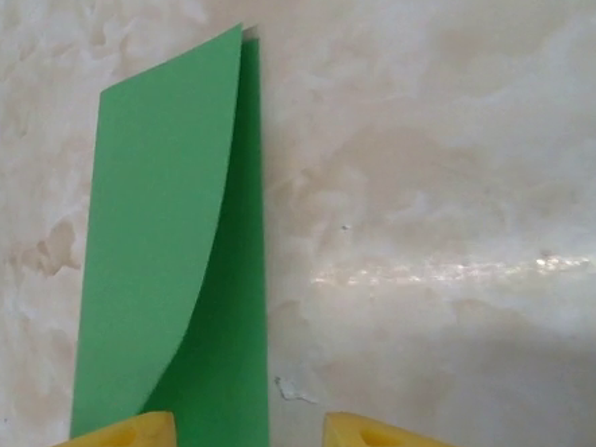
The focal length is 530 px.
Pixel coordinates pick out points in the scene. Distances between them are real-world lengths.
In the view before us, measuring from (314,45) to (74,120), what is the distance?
146mm

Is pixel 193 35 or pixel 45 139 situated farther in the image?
pixel 45 139

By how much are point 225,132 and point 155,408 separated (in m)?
0.119

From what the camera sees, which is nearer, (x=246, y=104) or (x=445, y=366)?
(x=445, y=366)

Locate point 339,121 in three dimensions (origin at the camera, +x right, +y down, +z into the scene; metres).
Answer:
(0.013, -0.032, 0.170)

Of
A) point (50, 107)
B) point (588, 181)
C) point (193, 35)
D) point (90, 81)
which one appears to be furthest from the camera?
point (50, 107)

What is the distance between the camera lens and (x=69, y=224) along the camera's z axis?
0.264 metres

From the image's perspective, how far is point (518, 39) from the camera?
14.0 centimetres

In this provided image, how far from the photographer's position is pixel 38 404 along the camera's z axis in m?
0.283

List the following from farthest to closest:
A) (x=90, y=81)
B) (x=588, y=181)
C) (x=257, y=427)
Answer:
(x=90, y=81), (x=257, y=427), (x=588, y=181)

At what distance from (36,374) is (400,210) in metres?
0.235

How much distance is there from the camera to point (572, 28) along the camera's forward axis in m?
0.133

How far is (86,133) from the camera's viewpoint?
25.4 cm

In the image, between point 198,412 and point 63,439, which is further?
point 63,439

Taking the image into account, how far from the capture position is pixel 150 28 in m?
0.226

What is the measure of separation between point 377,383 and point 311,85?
97mm

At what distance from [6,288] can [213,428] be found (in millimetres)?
185

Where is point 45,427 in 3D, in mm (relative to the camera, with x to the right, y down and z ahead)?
(-141, 114, 279)

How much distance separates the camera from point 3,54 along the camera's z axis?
310 mm

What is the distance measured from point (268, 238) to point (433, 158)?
0.064 m

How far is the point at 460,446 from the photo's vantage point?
0.147m

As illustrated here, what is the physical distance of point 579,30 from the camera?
0.132 metres

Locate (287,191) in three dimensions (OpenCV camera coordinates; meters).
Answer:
(-0.004, -0.011, 0.182)
